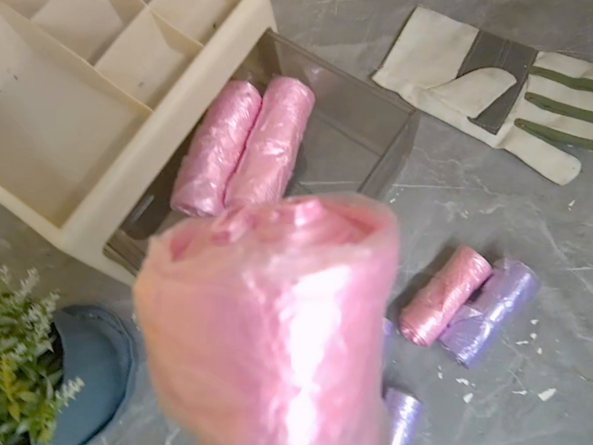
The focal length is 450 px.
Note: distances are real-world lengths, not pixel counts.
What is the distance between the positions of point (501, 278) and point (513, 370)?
8.2 cm

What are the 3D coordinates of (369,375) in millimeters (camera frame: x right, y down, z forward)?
(12, 23, 73)

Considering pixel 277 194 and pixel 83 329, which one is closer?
pixel 277 194

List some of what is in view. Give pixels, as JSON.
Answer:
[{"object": "beige organizer", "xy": [38, 87]}, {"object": "held pink roll", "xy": [275, 365]}]

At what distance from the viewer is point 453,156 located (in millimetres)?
509

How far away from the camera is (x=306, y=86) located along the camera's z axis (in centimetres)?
33.6

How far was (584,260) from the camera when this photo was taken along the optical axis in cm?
45.5

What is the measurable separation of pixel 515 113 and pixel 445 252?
17.6 centimetres

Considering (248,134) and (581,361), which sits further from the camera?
(581,361)

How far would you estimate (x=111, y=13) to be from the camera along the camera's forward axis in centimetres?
30.8

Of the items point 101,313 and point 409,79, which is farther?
point 409,79

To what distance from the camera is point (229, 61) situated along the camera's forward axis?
29.7 centimetres

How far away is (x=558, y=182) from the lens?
18.93 inches

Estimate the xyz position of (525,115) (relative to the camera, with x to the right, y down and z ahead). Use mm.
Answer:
(261, -115, 505)

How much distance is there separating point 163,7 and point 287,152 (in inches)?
4.83

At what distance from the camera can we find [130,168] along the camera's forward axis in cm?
25.9

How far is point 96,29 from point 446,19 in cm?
44.5

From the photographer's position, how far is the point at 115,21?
0.312 m
